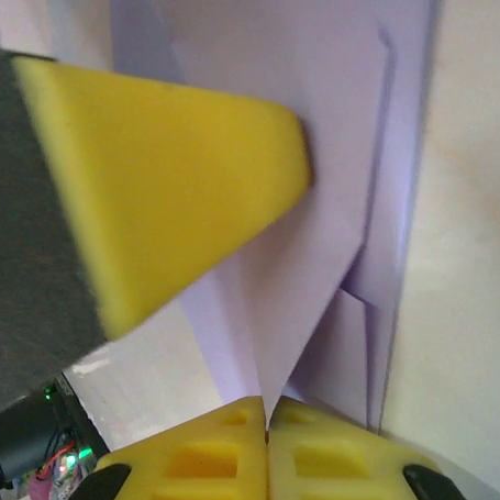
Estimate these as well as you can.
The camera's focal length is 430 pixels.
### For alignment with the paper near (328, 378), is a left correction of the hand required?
No

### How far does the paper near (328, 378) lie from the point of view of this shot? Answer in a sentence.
The picture puts the paper near (328, 378) at a depth of 8.3 centimeters.

